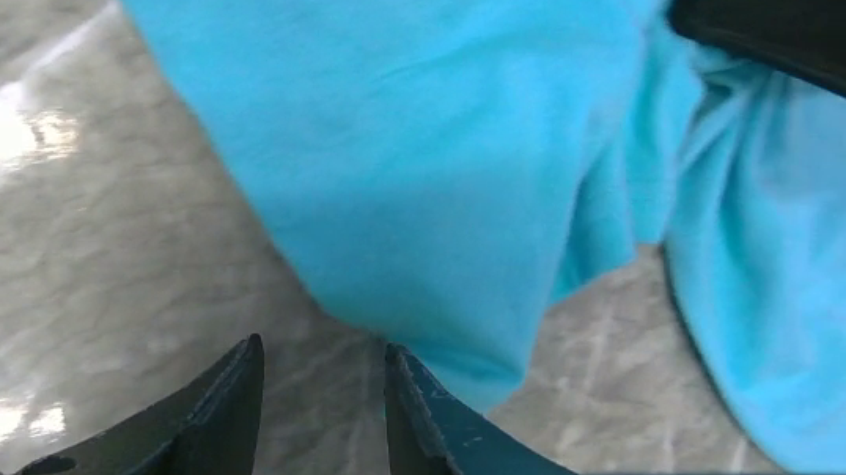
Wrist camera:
lateral correction for the teal cloth @ (455, 106): Right: 0.033 metres
end effector approach distance the teal cloth @ (455, 106): 0.055 metres
